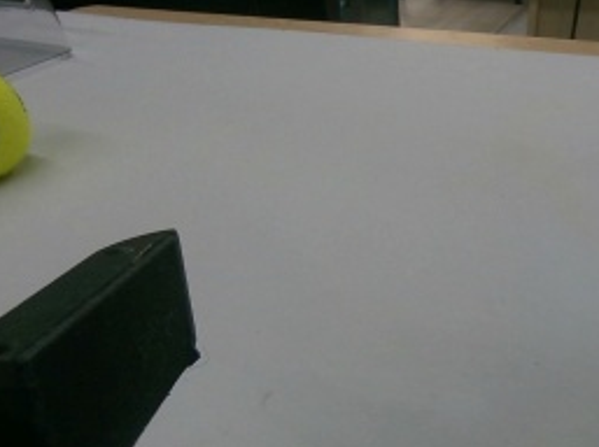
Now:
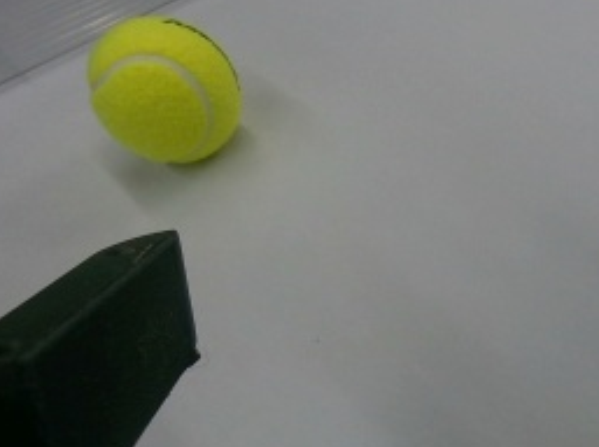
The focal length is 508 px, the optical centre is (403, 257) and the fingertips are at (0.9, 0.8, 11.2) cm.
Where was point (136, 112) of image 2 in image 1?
out of view
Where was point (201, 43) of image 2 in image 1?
out of view
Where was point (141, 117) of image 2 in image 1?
out of view
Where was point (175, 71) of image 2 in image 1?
out of view
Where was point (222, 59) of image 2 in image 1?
[2, 81]
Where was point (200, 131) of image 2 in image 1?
out of view
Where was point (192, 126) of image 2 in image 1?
out of view
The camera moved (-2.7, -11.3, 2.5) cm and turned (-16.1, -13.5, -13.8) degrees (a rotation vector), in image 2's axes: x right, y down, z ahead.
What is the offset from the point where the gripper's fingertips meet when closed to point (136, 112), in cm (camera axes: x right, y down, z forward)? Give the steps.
Same point in image 1: out of view, so can't triangulate
Depth ≈ 21.5 cm
Right of the camera = (x − centre x) × depth / focal length = (136 − 403) × 21.5 / 508 = -11.3 cm
Down from the camera = (y − centre y) × depth / focal length = (112 − 257) × 21.5 / 508 = -6.1 cm
From the fingertips = (right, down, depth) − fingertips = (-11.3, -6.1, 21.5) − (0.9, 0.8, 11.2) = (-12.2, -6.9, 10.3) cm
Between the fingers? no
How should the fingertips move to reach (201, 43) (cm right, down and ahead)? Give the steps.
Same point in image 1: out of view, so can't triangulate
Depth ≈ 22.4 cm
Right of the camera ≈ -9.0 cm
Down from the camera ≈ -9.6 cm
From the fingertips = (right, down, depth) − fingertips = (-9.0, -9.6, 22.4) − (0.9, 0.8, 11.2) = (-9.9, -10.4, 11.2) cm
Between the fingers? no
